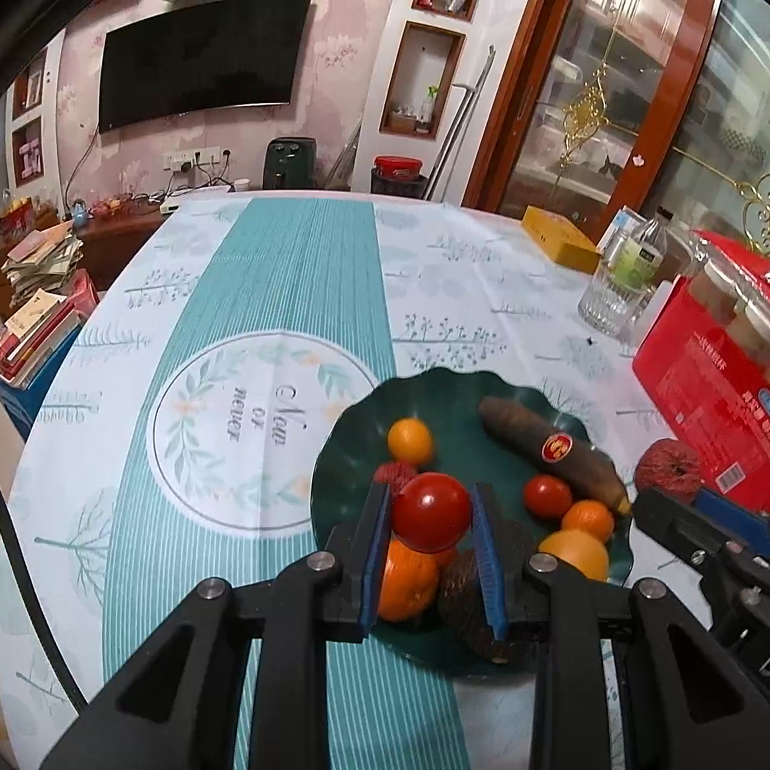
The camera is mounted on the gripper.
What is the depth value of the bigger orange at (413, 576)? Measure in millimetres.
Answer: 169 mm
What is the depth value of the green plate? Measure in millimetres.
Answer: 302 mm
What is the depth value of the tomato at (432, 506)? Measure in millimetres.
Answer: 112 mm
What is the depth value of the red box at (718, 402)? Measure in millimetres.
Answer: 305 mm
Could a parallel gripper set to 10 mm close around the tomato at (432, 506)?
Answer: no
need distance the bigger orange at (413, 576) to the green plate at (439, 397)
Measure in millimetres.
Answer: 163 mm
How far does the red box at (718, 402) sit from the tomato at (432, 506)? Measure in millimetres.
Answer: 374 mm
